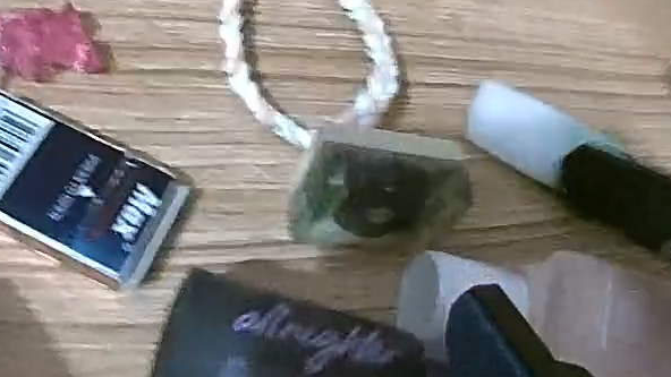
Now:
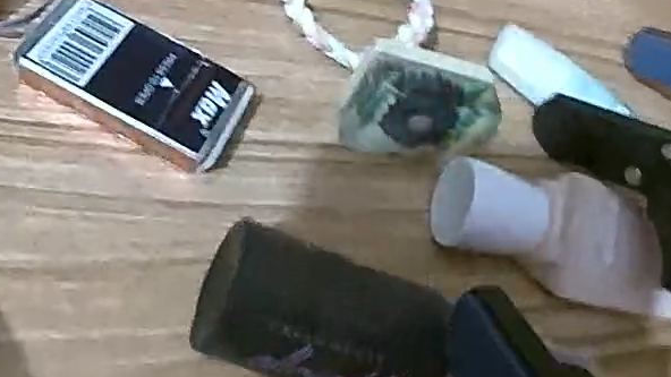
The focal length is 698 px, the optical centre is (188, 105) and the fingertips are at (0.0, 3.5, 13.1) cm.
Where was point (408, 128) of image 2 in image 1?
[366, 220]
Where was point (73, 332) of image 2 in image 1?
out of view
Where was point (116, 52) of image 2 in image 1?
[30, 159]
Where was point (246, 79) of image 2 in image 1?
[179, 175]
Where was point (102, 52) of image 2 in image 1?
[15, 160]
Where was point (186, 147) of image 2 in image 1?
[106, 267]
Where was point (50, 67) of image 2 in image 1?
out of view
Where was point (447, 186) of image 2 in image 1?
[410, 283]
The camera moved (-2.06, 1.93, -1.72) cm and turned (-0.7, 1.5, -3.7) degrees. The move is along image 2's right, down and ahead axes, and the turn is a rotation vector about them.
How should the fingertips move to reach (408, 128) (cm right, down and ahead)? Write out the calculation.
In image 1: (366, 220)
Lens distortion: small
With the camera's turn undone = (366, 220) rotated by (0.7, -1.5, 3.7) degrees = (339, 221)
Disparity in y = 221 - 128 = 93 px
Pixels from centre = 221 - 105 = 116 px
Depth = (focal length * move down - pixels from centre * move ahead) / disparity = (698 * 1.93 - 116 * (-1.72)) / 93 = (1347.14 - (-199.52)) / 93 = 1546.66 / 93 = 16.6 cm
Right of the camera = (x - centre x) * depth / focal length = (408 - 188) * 16.6 / 698 = 5.2 cm
Down from the camera = (y - centre y) * depth / focal length = (128 - 105) * 16.6 / 698 = 0.5 cm
Offset = (right, down, depth) - fingertips = (5.2, 0.5, 16.6) - (0.0, 3.5, 13.1) = (5.2, -3.0, 3.5) cm
Between the fingers? no
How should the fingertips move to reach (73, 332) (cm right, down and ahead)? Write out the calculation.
In image 1: out of view, so can't triangulate
Estimated depth ~ 12.6 cm
Right of the camera ~ -2.2 cm
Down from the camera ~ 4.3 cm
Offset = (right, down, depth) - fingertips = (-2.2, 4.3, 12.6) - (0.0, 3.5, 13.1) = (-2.2, 0.8, -0.5) cm
Between the fingers? maybe
